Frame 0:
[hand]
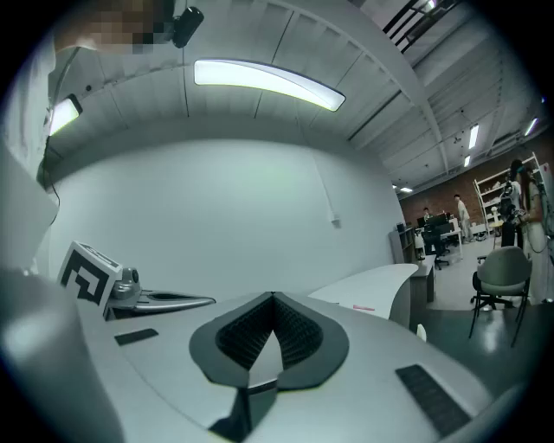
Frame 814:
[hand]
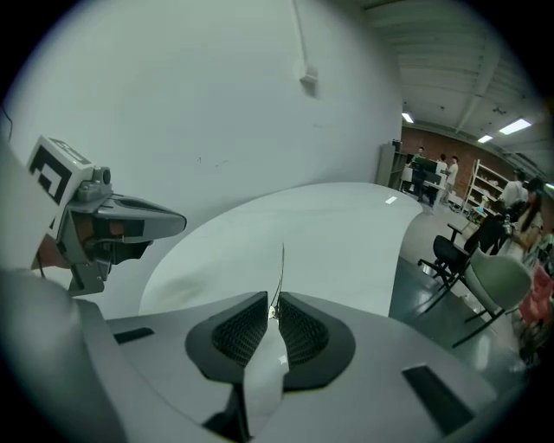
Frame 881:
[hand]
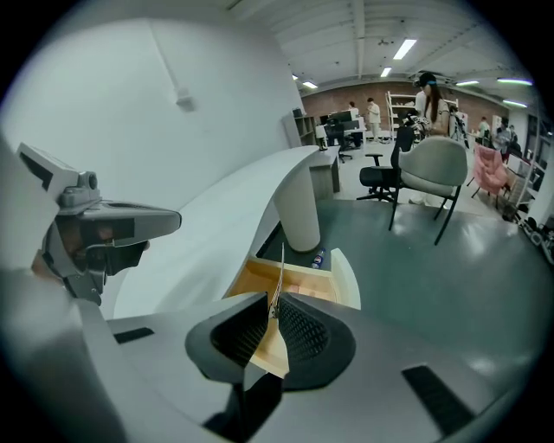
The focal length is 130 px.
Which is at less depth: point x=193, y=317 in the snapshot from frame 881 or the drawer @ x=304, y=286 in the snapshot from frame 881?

Point x=193, y=317 in the snapshot from frame 881

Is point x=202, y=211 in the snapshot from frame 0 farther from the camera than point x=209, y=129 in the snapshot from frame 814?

Yes

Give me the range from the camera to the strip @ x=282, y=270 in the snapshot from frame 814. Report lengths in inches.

10.6 inches

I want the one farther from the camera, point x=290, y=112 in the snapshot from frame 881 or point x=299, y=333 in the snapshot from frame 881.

Point x=290, y=112 in the snapshot from frame 881

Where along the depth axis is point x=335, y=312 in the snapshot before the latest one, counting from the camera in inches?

2.7 inches

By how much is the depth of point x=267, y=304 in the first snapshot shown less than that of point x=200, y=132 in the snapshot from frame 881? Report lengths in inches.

20.9 inches

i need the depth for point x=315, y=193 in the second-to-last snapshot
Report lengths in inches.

24.0 inches

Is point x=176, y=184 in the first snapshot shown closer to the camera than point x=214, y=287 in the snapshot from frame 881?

No

